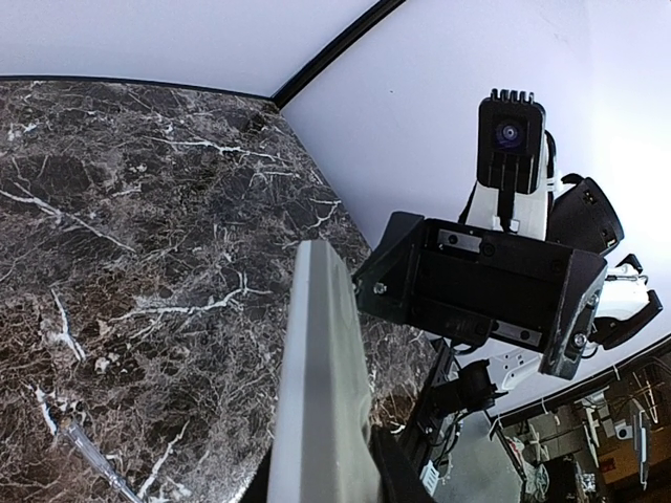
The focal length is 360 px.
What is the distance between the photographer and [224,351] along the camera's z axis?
14.99 inches

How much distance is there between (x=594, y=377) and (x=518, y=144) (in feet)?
2.738

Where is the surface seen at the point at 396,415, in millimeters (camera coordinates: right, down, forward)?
(116, 270, 549)

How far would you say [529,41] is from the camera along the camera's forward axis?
1.923 ft

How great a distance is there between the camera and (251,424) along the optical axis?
1.160 feet

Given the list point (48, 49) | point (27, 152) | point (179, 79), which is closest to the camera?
point (27, 152)

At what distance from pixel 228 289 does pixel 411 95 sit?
0.591 metres

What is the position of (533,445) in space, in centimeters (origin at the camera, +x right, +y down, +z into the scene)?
(233.8, 219.0, 321.0)

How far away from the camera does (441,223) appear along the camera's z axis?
0.215 meters

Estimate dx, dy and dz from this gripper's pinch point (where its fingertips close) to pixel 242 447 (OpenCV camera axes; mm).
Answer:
(-90, 149, 237)

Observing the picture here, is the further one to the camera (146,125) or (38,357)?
(146,125)

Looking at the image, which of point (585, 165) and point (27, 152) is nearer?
point (27, 152)

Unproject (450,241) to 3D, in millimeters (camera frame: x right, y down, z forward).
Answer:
(75, -7, 209)

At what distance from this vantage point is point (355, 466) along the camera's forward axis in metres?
0.063

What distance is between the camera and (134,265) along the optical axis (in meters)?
0.345

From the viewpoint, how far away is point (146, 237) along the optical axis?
1.224ft

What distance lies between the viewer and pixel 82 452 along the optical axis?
0.211 meters

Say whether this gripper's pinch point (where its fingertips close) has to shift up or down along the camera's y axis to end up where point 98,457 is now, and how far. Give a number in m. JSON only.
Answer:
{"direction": "down", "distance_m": 0.112}

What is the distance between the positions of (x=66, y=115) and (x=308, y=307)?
0.446 meters

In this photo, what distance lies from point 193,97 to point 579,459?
456.7 cm

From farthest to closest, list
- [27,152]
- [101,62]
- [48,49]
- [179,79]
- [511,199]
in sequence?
[179,79] > [101,62] > [48,49] > [27,152] > [511,199]

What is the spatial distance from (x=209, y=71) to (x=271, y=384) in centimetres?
57.0

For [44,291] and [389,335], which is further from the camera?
[389,335]

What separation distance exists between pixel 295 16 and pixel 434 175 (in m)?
0.450

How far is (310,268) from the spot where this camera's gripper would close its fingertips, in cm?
6.0

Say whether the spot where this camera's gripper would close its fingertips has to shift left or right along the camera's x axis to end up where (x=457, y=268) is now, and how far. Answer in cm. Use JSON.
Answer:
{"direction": "right", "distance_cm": 7.3}

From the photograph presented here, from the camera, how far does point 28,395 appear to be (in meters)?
0.203
